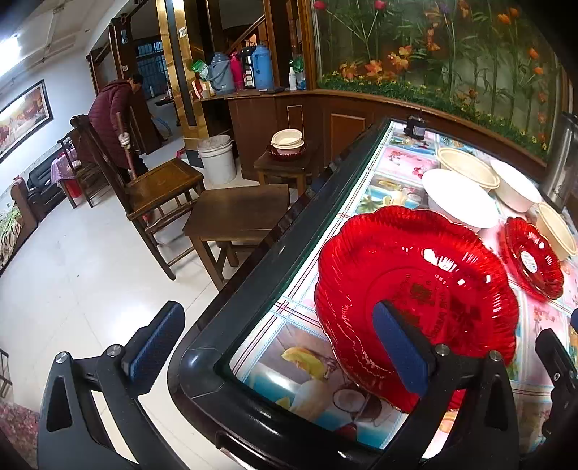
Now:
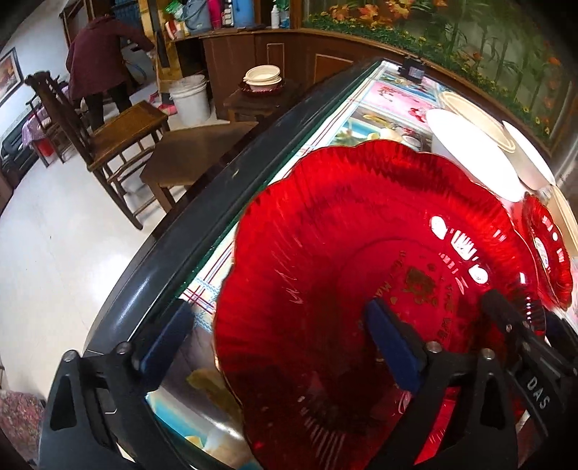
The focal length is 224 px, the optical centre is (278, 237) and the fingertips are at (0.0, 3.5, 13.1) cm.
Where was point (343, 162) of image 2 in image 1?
[368, 222]
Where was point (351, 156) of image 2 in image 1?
[373, 218]
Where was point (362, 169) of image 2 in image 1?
[381, 225]
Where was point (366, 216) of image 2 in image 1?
[384, 254]
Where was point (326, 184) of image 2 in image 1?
[358, 237]
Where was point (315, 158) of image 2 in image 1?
[352, 222]
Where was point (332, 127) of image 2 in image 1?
[357, 195]
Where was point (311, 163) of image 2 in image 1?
[350, 225]
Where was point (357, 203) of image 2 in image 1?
[377, 247]
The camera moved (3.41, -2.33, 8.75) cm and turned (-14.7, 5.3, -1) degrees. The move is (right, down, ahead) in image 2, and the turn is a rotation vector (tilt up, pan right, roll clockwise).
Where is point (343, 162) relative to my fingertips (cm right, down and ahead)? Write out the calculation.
Match in image 1: (368, 222)
Lens distortion: small
Corrected for the turn = (368, 222) rotated by (14.7, -5.3, 1) degrees = (349, 165)
Disparity in x = 349 - 343 = 6 px, too small to triangulate
Estimated depth: about 15.9 cm
Right of the camera: about 5.0 cm
Down from the camera: about -5.7 cm
Offset = (right, down, depth) - fingertips = (5.0, -5.7, 15.9) - (0.0, 3.5, 13.1) = (5.0, -9.2, 2.8) cm
Would the fingertips close on that exact spot? no
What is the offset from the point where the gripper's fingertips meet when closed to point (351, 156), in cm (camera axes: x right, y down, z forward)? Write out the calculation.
Match in image 1: (373, 218)
Lens distortion: small
Corrected for the turn = (373, 218) rotated by (14.7, -5.3, 1) degrees = (355, 161)
Disparity in y = 161 - 156 = 5 px, too small to triangulate
Estimated depth: about 16.0 cm
Right of the camera: about 5.7 cm
Down from the camera: about -6.3 cm
Offset = (right, down, depth) - fingertips = (5.7, -6.3, 16.0) - (0.0, 3.5, 13.1) = (5.7, -9.8, 2.9) cm
Would the fingertips close on that exact spot? no
